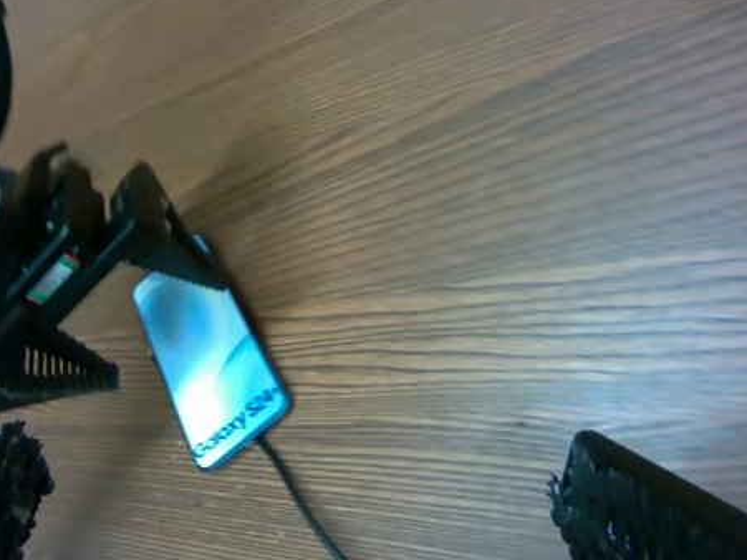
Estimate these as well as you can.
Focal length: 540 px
Query: how far forward along the approach axis is the phone relative to the finger tips
Use centimeters. Number only.
Result: 20.8
Query: Is the phone on the gripper's right or left side?
Result: left
